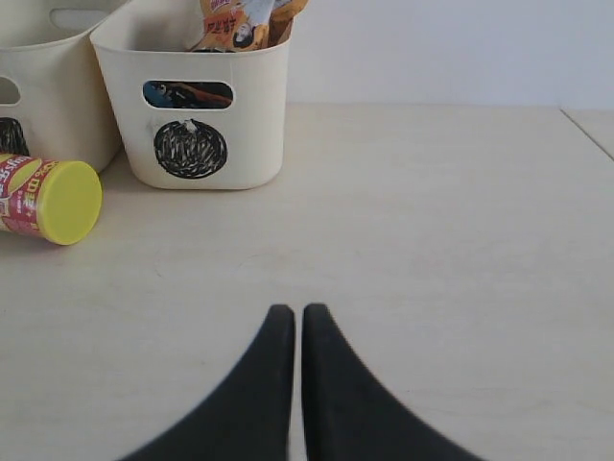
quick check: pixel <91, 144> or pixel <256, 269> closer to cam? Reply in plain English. Looks like pixel <256, 269>.
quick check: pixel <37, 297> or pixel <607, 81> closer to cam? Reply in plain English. Looks like pixel <37, 297>.
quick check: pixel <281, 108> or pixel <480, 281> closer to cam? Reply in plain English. Looks like pixel <480, 281>.
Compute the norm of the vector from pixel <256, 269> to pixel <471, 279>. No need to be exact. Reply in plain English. 174mm
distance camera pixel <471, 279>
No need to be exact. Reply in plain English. Its depth is about 382mm.
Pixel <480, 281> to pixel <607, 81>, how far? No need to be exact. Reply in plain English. ~442mm
